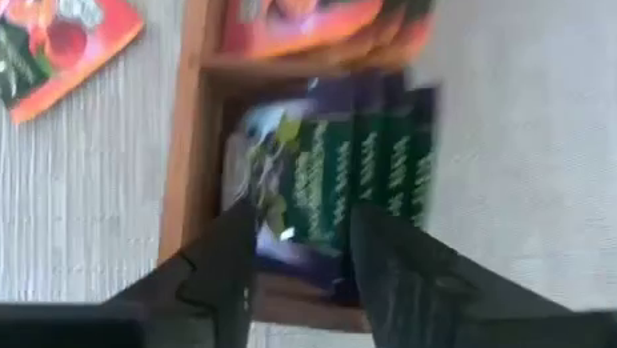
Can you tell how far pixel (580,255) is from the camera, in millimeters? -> 192
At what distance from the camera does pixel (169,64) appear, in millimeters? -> 189
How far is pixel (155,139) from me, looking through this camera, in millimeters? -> 187
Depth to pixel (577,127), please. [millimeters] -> 194
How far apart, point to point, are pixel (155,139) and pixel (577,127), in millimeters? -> 182
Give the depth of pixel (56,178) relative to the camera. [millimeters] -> 184
